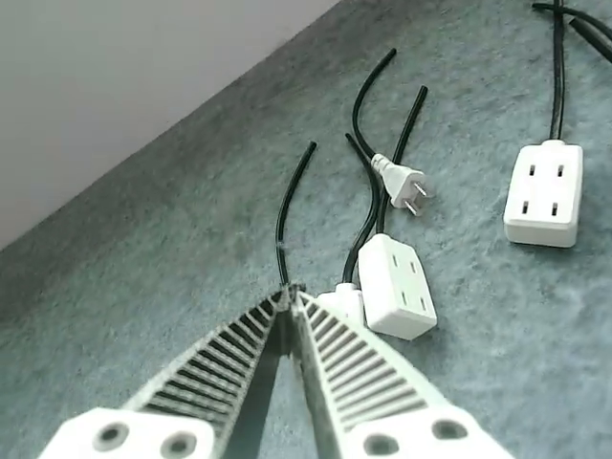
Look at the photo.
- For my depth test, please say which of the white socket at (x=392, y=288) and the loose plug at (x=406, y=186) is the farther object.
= loose plug
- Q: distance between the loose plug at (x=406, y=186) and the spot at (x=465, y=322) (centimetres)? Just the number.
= 8.1
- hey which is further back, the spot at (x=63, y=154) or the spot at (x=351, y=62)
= spot at (x=63, y=154)
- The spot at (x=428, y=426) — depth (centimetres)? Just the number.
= 6.7
